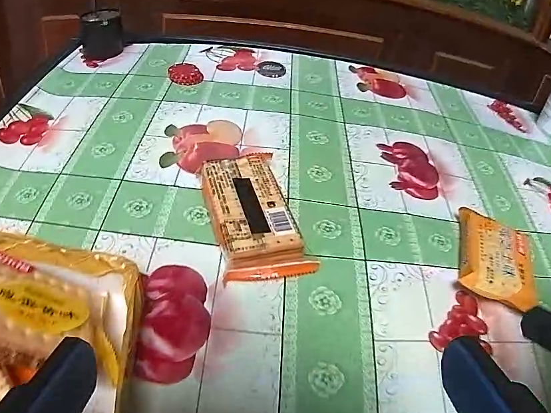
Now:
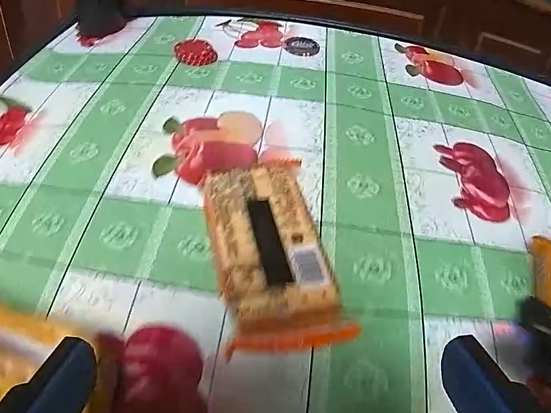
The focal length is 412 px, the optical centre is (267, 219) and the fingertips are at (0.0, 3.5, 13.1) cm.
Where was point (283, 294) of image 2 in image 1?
[262, 239]
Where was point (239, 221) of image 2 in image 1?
[229, 193]
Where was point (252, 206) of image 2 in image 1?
[238, 183]
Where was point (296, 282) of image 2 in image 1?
[271, 231]
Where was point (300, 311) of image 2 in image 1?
[275, 249]
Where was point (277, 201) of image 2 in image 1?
[255, 180]
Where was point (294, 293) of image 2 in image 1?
[270, 238]
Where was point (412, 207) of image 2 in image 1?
[358, 188]
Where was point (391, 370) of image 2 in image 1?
[343, 294]
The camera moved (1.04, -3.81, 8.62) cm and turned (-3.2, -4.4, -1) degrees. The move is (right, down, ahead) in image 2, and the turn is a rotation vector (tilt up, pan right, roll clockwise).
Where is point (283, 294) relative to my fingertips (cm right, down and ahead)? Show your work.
In image 1: (262, 239)
Lens distortion: small
Without the rotation = (262, 239) rotated by (3.2, 4.4, 1) degrees = (294, 216)
Shift in y = 216 - 294 = -78 px
Pixels from centre = 216 - 219 = -3 px
Depth = (focal length · move down - pixels from centre · move ahead) / shift = (412 · (-3.81) - (-3) · 8.62) / (-78) = (-1569.72 - (-25.86)) / (-78) = -1543.86 / (-78) = 19.8 cm
Right of the camera = (x - centre x) · depth / focal length = (283 - 267) · 19.8 / 412 = 0.8 cm
Down from the camera = (y - centre y) · depth / focal length = (294 - 219) · 19.8 / 412 = 3.6 cm
Offset = (right, down, depth) - fingertips = (0.8, 3.6, 19.8) - (0.0, 3.5, 13.1) = (0.8, 0.1, 6.7) cm
Would closing now pinch that exact spot? no
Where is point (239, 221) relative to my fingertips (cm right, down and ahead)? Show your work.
In image 1: (229, 193)
Lens distortion: small
Without the rotation = (229, 193) rotated by (3.2, 4.4, 1) degrees = (261, 170)
Shift in y = 170 - 221 = -51 px
Pixels from centre = 170 - 219 = -49 px
Depth = (focal length · move down - pixels from centre · move ahead) / shift = (412 · (-3.81) - (-49) · 8.62) / (-51) = (-1569.72 - (-422.38)) / (-51) = -1147.34 / (-51) = 22.5 cm
Right of the camera = (x - centre x) · depth / focal length = (239 - 267) · 22.5 / 412 = -1.5 cm
Down from the camera = (y - centre y) · depth / focal length = (221 - 219) · 22.5 / 412 = 0.1 cm
Offset = (right, down, depth) - fingertips = (-1.5, 0.1, 22.5) - (0.0, 3.5, 13.1) = (-1.5, -3.4, 9.4) cm
Would closing now pinch that exact spot? no
